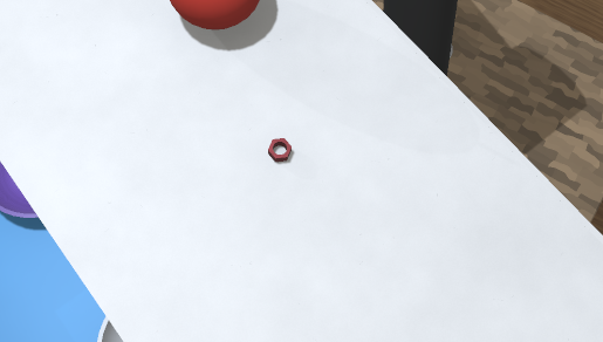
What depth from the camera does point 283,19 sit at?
50.6 cm

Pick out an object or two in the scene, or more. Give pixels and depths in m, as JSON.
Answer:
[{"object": "nut", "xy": [280, 143], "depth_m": 0.470}]

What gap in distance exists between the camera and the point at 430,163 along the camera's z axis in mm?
475

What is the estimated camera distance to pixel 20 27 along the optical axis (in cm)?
49.4

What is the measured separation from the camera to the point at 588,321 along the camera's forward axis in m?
0.445

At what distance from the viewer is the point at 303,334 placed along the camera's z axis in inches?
17.05
